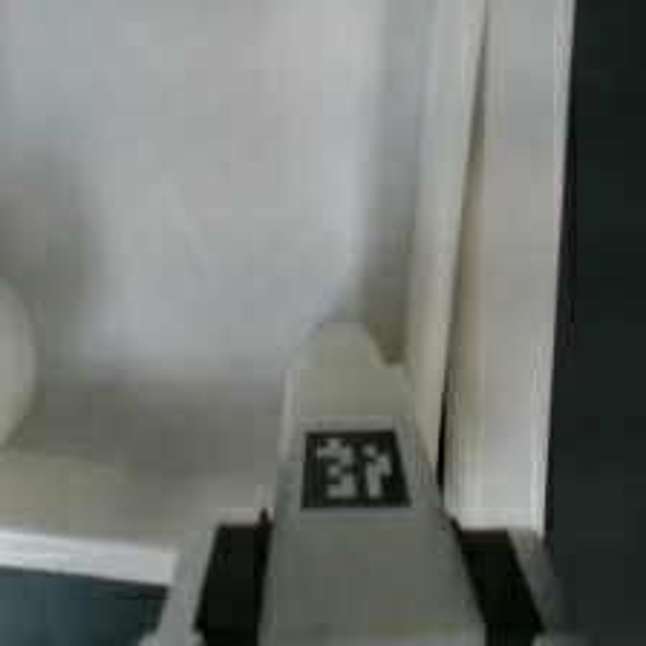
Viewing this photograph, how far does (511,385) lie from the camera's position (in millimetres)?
125

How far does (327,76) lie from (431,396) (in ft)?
0.203

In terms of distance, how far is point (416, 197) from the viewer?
0.142 metres

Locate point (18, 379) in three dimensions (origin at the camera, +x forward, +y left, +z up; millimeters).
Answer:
(131, 88, -10)

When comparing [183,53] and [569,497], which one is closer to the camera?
[183,53]

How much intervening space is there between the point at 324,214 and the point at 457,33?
5.0cm

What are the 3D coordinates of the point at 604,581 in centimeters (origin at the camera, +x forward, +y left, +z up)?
(16.7, -10.1, -5.4)

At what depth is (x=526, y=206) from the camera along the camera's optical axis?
0.118 meters

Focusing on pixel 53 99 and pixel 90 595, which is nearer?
pixel 53 99

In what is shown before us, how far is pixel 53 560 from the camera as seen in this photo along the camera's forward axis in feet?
0.456

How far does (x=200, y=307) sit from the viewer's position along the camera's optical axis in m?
0.146

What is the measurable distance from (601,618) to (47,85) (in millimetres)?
213

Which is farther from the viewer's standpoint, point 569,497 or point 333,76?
point 569,497

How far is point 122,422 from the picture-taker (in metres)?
0.150

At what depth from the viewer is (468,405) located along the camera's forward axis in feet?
0.416

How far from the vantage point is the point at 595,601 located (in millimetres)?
168

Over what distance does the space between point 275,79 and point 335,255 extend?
0.115ft

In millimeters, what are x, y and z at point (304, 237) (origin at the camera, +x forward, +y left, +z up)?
(143, 7, 14)

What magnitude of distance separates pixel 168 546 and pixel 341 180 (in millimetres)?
83

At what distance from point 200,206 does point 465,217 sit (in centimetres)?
7.9

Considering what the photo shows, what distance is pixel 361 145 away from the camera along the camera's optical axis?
140mm
